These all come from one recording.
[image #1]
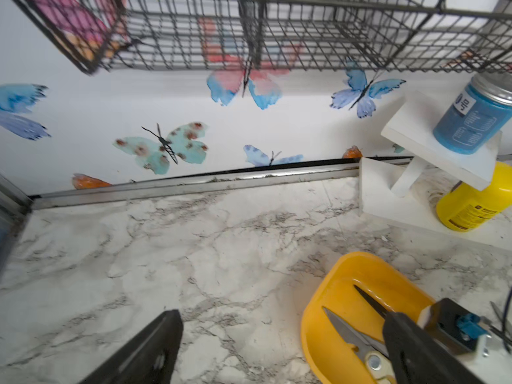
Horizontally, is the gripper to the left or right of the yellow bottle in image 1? left
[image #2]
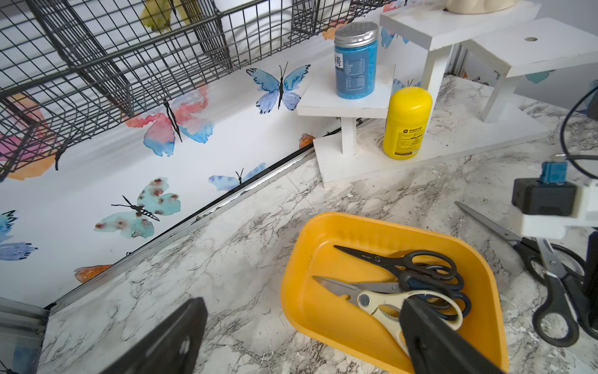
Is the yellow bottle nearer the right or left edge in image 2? right
